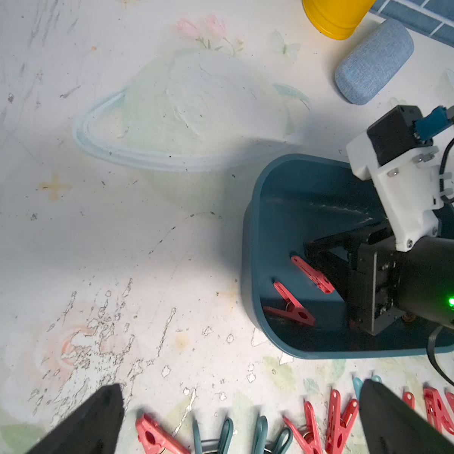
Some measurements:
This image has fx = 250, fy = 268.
Prompt: Left or right of the claw is the light blue case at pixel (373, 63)? Reply in plain English.
Response: Right, as far as I can tell.

Prompt: How far forward must the end effector still travel before its fingertips come level with the light blue case? Answer in cm. Reply in plain English.
Response: Roughly 33.2 cm.

Prompt: How much more forward travel do the fingers need to be level with the red clothespin at pixel (340, 424)? Answer in cm. Reply in plain English.
Response: I'd say 9.2 cm.

Prompt: How much more must the gripper move forward for its fingers to be level with the dark teal storage box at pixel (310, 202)? Answer in cm. Reply in plain English.
Response: Something like 22.3 cm.

